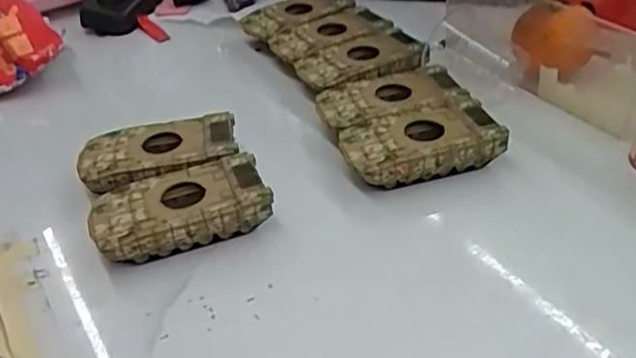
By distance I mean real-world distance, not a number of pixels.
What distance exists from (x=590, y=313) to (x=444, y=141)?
0.426 feet

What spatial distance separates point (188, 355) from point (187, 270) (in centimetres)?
5.9

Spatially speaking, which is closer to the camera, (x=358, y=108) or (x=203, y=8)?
(x=358, y=108)

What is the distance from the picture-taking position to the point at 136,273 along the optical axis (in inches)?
13.54

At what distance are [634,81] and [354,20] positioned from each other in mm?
225

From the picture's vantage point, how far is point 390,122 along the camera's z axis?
40.2 centimetres

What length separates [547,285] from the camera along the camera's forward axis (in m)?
0.32

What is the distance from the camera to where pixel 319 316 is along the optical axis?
12.33 inches

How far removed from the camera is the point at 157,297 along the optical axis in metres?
0.33

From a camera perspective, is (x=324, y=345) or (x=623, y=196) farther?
(x=623, y=196)

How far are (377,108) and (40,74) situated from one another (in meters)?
0.28

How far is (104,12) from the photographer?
0.59m

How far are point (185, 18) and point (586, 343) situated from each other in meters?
0.46

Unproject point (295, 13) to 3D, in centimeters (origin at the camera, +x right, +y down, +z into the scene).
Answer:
(-2.0, -14.3, 54.7)

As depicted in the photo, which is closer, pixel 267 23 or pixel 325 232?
pixel 325 232

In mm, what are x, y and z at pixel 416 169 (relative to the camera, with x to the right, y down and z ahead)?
(58, -5, 376)

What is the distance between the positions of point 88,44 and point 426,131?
0.34 metres

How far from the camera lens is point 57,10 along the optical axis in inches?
25.04

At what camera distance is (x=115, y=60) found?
57.8cm

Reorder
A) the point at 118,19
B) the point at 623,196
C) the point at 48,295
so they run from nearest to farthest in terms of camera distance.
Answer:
the point at 48,295, the point at 623,196, the point at 118,19

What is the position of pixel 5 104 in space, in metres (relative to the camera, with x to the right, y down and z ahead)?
(-0.253, -0.061, 0.514)

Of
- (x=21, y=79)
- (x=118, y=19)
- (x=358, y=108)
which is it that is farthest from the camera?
(x=118, y=19)

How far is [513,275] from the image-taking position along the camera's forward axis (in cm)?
32.4
